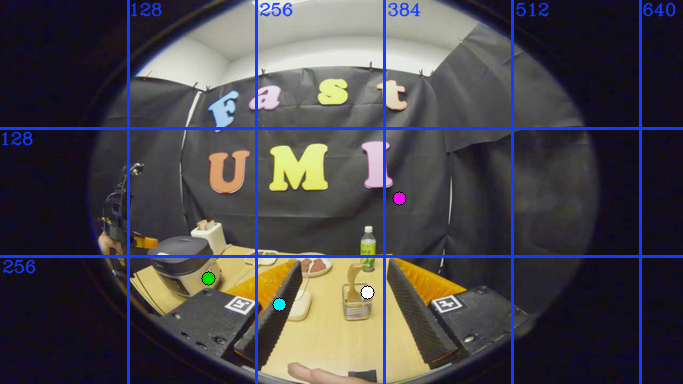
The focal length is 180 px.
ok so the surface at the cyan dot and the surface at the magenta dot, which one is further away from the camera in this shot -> the surface at the magenta dot
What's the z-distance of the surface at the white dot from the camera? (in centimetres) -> approx. 38.6 centimeters
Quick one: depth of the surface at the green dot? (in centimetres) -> approx. 35.8 centimeters
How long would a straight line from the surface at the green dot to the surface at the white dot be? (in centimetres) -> approx. 49.7 centimeters
